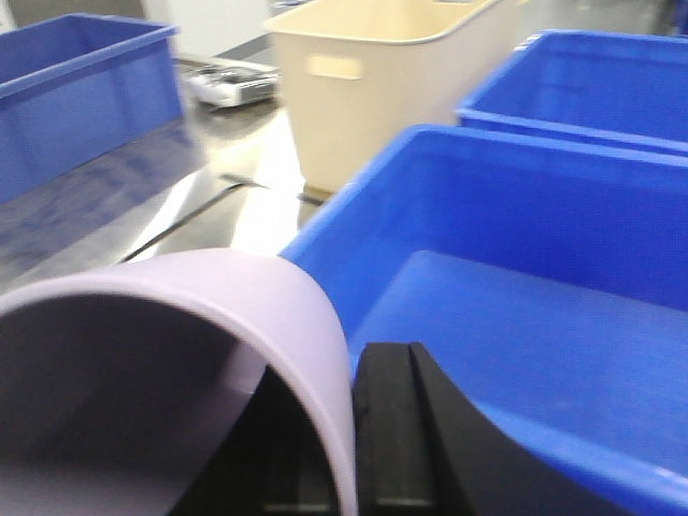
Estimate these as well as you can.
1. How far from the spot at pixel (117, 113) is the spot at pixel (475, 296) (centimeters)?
72.8 cm
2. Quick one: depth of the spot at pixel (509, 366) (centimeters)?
49.2 cm
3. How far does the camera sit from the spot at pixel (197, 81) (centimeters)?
107.2 cm
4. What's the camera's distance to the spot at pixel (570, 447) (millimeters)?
255 mm
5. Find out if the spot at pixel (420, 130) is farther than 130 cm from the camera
no
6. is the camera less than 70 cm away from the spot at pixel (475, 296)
yes
